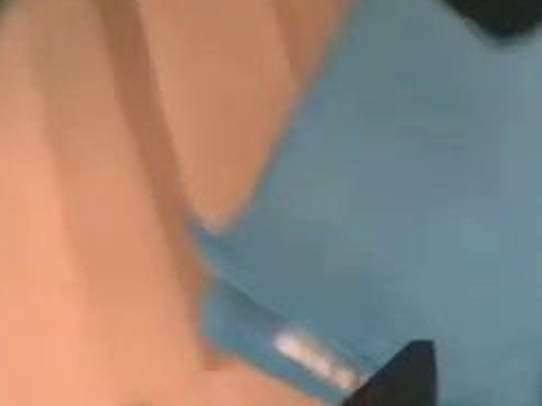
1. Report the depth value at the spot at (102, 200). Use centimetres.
23.4 cm
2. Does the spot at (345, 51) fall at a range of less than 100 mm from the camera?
No
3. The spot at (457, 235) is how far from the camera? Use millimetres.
178 mm
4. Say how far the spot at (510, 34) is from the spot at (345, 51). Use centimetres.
8.6 cm
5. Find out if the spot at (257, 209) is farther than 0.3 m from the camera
No
